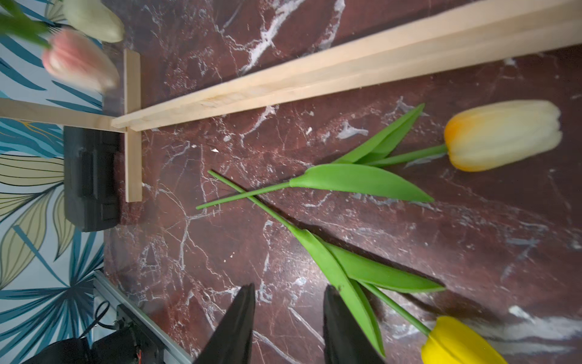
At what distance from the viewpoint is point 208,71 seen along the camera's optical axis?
283mm

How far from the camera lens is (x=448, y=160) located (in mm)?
139

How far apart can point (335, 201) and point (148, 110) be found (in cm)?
28.0

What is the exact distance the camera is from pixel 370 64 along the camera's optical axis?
133mm

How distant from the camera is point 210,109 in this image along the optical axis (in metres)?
0.240

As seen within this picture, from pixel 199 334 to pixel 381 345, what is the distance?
10.76 inches

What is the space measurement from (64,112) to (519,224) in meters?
0.538

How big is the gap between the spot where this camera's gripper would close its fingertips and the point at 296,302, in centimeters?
13.3

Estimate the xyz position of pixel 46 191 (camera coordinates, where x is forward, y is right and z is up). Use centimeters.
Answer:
(51.8, -60.8, -2.9)

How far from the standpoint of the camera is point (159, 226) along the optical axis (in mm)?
372

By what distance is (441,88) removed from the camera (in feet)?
0.461

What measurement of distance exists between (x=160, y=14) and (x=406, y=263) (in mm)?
492

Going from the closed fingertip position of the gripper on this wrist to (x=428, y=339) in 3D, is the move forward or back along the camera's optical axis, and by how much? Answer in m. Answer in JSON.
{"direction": "forward", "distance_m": 0.032}

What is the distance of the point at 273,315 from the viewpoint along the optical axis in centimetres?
22.6

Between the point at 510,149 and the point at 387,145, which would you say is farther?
the point at 387,145

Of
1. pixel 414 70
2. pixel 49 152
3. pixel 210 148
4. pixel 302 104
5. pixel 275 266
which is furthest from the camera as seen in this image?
pixel 49 152

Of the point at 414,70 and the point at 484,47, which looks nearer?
the point at 484,47

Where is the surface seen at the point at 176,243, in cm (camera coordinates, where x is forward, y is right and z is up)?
(33.9, -18.2, -9.9)

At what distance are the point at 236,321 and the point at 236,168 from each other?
0.198 metres

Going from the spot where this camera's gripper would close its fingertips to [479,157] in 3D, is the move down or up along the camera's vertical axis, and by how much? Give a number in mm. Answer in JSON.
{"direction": "up", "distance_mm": 62}

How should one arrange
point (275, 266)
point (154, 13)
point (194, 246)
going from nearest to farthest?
point (275, 266) < point (194, 246) < point (154, 13)

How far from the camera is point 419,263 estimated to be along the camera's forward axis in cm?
14.9

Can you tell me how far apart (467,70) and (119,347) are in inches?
23.74

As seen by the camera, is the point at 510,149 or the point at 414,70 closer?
the point at 510,149

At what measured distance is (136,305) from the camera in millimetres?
435

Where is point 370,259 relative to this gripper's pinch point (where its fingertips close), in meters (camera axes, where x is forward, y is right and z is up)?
(0.074, 0.069, -0.011)

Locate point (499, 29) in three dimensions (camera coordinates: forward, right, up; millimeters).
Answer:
(99, 104, 68)
